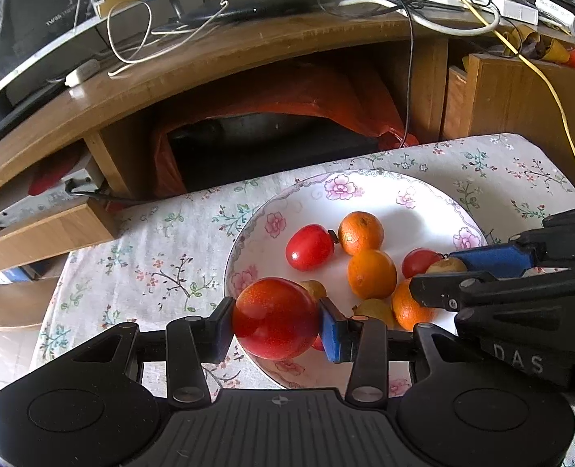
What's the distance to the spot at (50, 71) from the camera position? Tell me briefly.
Around 44.7 cm.

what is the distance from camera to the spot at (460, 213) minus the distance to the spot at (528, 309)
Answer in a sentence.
The spot at (460, 213) sits 12.3 cm further back.

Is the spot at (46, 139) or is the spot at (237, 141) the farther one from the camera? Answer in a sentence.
It would be the spot at (237, 141).

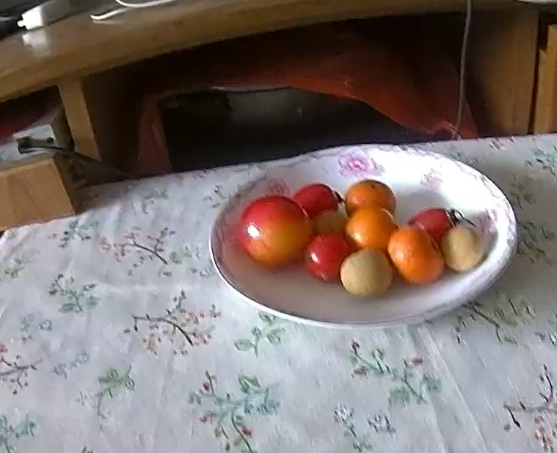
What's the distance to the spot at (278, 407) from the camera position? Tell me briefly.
Around 25.9 cm.

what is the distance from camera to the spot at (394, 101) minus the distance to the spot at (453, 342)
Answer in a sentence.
The spot at (394, 101) sits 23.9 cm further back.

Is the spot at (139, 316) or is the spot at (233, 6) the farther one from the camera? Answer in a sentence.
It would be the spot at (233, 6).

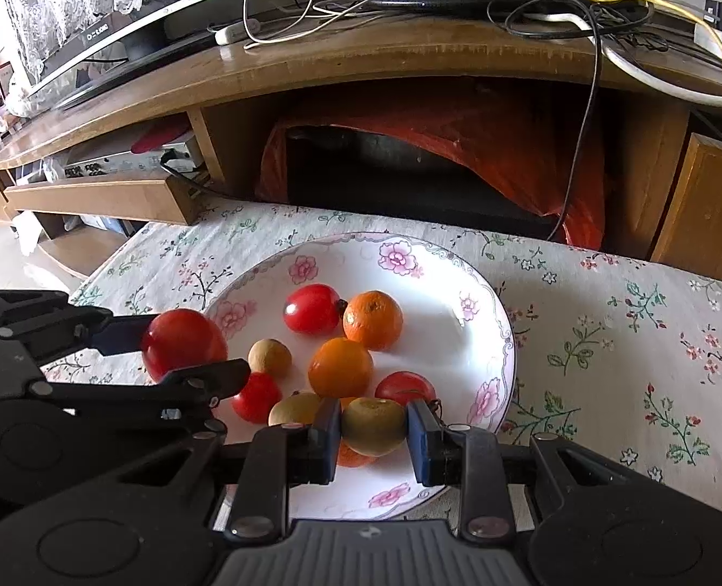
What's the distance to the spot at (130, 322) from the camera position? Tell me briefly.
Around 16.8 cm.

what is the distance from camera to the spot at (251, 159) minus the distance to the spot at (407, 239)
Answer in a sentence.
The spot at (251, 159) sits 15.6 cm further back.

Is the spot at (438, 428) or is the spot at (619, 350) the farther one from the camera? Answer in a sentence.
It would be the spot at (619, 350).

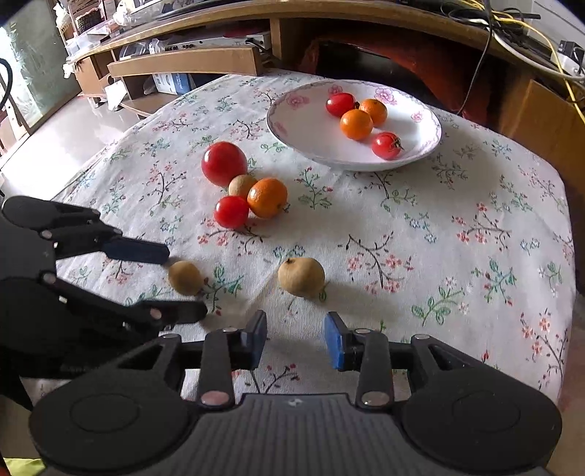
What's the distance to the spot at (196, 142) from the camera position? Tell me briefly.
Around 29.0 cm.

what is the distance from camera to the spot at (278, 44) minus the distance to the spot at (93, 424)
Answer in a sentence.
The spot at (278, 44) sits 33.5 cm further back.

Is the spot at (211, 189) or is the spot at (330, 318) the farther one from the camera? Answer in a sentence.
It would be the spot at (211, 189).

